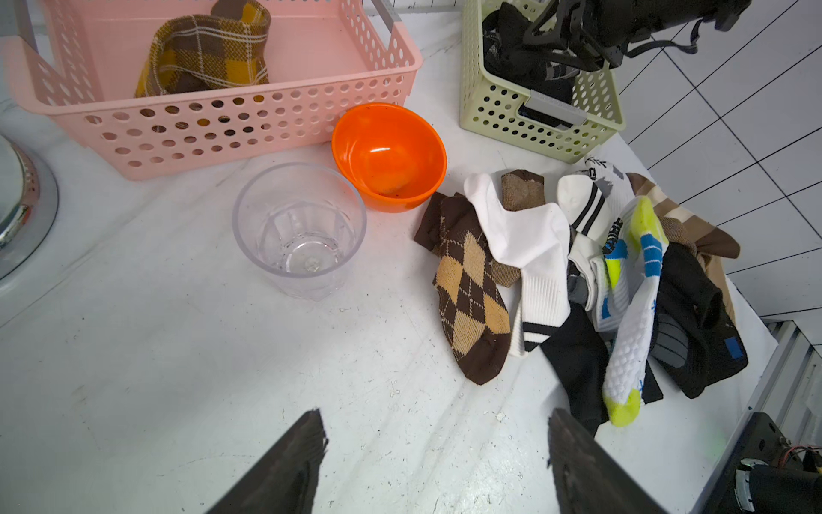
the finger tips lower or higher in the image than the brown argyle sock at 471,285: Lower.
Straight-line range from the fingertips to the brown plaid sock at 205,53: 12.9in.
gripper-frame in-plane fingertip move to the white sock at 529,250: Right: 4.2in / down: 1.5in.
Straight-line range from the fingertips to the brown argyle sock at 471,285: 7.9in.
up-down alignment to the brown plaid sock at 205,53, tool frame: Up: 4.9in.
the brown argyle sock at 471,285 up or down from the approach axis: Down.
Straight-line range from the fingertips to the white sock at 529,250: 9.1in.
